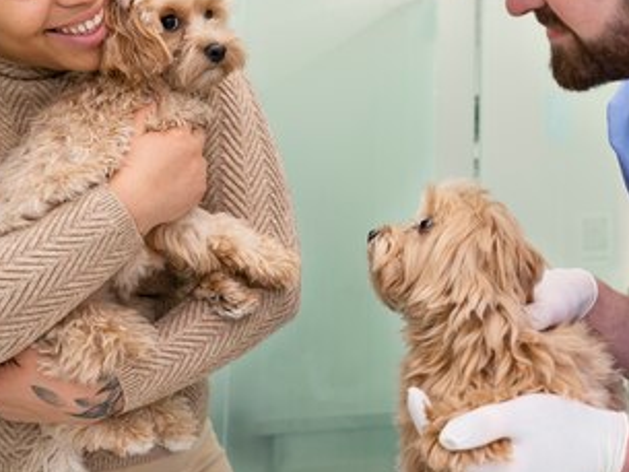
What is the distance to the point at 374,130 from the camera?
3559mm

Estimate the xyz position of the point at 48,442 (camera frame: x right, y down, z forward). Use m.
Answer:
(-0.35, 0.28, 1.27)

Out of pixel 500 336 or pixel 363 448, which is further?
pixel 363 448

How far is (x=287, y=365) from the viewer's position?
3.28 metres

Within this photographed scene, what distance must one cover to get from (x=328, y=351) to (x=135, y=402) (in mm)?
2212

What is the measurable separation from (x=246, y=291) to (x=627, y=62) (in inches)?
24.5

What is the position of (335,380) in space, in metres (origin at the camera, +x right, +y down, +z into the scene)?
(0.08, 0.55, 3.45)

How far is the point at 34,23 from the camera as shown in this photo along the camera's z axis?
4.13 feet

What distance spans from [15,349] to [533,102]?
3575 mm

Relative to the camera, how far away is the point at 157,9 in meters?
1.51

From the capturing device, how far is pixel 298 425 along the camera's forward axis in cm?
333

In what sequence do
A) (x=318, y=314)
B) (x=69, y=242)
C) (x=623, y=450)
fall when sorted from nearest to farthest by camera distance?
(x=623, y=450), (x=69, y=242), (x=318, y=314)

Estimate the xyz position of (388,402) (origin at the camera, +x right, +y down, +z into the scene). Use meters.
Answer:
(0.30, 0.67, 3.66)

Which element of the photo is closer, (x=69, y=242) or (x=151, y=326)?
(x=69, y=242)

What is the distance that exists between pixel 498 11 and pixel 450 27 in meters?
0.27

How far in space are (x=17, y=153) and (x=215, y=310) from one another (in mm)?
372

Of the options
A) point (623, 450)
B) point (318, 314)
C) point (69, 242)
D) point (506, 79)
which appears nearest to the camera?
point (623, 450)

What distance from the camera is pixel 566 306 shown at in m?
1.13

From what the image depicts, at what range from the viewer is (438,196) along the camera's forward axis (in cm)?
114

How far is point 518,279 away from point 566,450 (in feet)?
0.85

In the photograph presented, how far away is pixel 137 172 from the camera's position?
1250mm

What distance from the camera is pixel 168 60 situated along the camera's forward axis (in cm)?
147

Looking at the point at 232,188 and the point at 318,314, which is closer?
the point at 232,188
